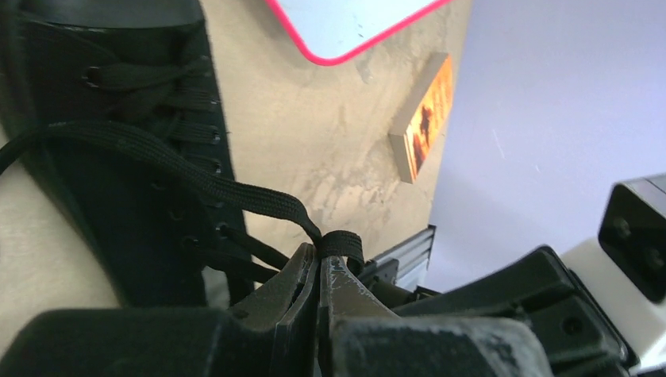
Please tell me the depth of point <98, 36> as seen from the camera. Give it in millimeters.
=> I'd estimate 130 millimeters.
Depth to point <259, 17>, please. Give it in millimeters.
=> Depth: 238 millimeters.
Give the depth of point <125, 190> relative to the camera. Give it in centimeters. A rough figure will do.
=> Its depth is about 15 centimeters.
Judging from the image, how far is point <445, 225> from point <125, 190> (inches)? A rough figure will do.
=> About 26 inches.
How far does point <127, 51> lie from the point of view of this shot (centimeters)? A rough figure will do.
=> Approximately 14 centimeters.
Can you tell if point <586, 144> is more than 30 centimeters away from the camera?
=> Yes.
